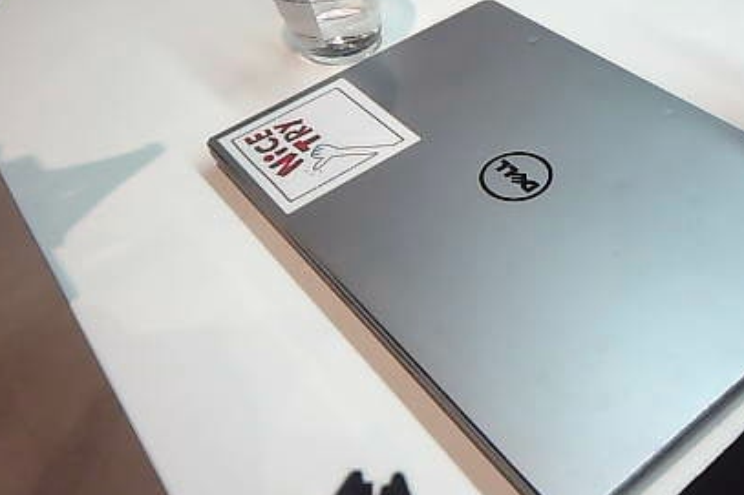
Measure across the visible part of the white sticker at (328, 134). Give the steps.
Real span ≈ 8.8 cm
Edges: (253, 176), (378, 108)
Span in pixels = √((378 - 253)² + (176 - 108)²) = 142 px
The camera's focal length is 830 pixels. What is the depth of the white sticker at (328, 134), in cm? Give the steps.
Distance from the camera = focal length · real span / span in pixels = 830 · 8.8 / 142 = 51.4 cm
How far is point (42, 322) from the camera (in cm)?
138.1
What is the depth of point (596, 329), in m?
0.380
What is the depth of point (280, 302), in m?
0.432
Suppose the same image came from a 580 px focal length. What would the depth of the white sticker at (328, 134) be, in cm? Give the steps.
Distance from the camera = focal length · real span / span in pixels = 580 · 8.8 / 142 = 35.9 cm
